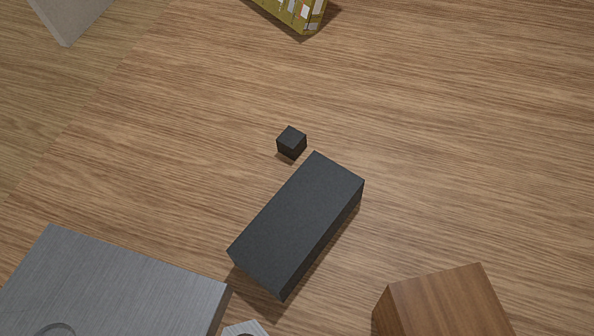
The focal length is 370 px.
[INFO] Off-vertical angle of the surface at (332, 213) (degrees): 89°
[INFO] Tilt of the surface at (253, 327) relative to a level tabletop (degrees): 0°
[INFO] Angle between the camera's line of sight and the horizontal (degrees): 58°
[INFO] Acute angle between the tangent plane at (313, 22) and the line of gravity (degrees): 0°
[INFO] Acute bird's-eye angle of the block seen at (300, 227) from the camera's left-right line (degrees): 52°
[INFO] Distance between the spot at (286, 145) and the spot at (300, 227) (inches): 3.5 inches
